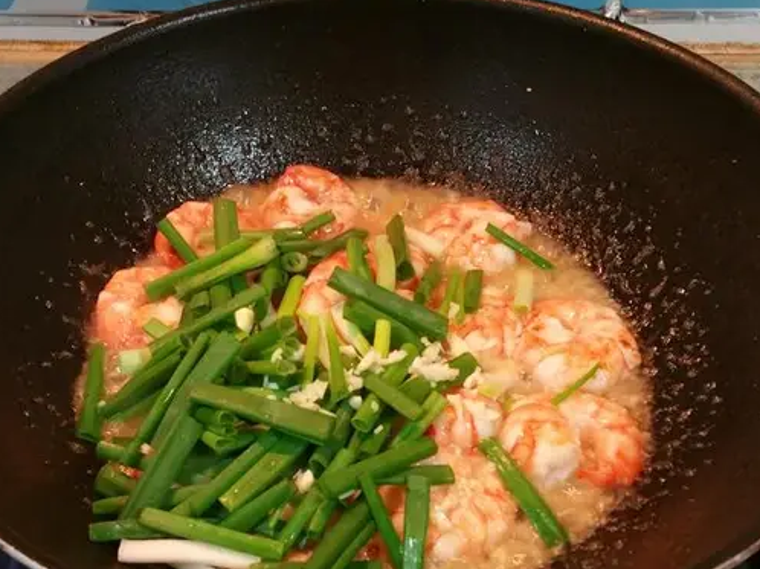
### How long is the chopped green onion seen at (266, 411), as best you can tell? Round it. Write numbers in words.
two inches

